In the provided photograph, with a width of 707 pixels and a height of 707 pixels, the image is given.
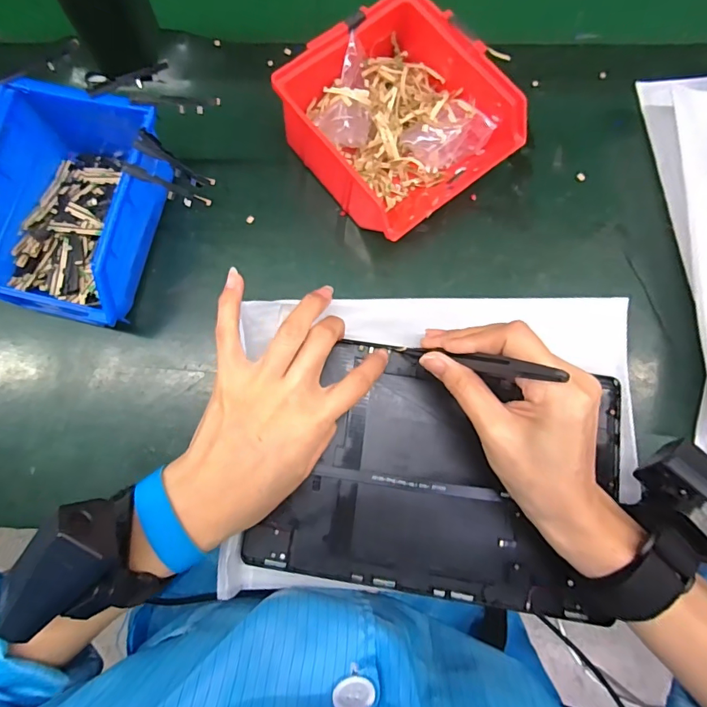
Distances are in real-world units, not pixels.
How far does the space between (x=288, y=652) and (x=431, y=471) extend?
13.7 cm

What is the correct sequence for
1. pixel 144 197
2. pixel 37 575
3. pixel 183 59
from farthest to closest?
pixel 183 59 → pixel 144 197 → pixel 37 575

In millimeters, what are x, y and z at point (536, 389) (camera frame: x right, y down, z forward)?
(93, 18, 242)

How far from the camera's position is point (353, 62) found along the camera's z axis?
29.3 centimetres

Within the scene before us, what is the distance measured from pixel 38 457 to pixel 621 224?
1.495 ft

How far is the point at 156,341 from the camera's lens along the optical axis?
312 millimetres

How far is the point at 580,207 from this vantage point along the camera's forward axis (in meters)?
0.352

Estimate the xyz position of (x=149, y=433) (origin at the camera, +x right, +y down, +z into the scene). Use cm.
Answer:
(-14.5, 5.6, 29.9)

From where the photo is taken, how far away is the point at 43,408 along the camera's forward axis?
0.295 meters

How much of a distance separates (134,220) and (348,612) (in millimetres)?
276

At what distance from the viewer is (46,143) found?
0.957ft

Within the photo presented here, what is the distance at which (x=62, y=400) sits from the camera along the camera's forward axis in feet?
0.966

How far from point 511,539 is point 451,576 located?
45 millimetres

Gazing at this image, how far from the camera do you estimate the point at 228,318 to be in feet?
0.845

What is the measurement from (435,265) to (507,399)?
11.9cm

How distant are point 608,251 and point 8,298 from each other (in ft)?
1.416

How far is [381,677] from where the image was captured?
223 mm

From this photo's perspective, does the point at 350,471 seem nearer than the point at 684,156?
Yes

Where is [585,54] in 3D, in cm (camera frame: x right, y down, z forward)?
(18.5, -24.3, 36.9)

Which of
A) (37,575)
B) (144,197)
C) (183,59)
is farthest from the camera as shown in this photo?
(183,59)

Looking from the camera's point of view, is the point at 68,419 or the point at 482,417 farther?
the point at 68,419

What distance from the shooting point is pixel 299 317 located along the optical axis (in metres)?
0.258

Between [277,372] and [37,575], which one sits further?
[277,372]
